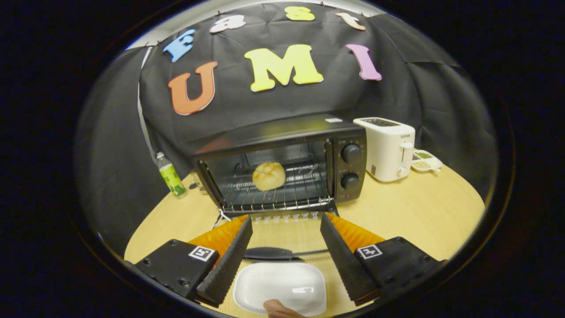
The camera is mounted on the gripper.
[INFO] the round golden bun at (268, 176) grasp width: 7 cm
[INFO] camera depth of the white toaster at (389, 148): 27 cm
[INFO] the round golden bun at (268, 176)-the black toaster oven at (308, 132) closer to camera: the black toaster oven
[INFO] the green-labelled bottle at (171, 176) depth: 39 cm
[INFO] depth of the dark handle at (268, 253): 18 cm
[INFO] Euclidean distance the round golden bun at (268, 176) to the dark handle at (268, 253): 16 cm
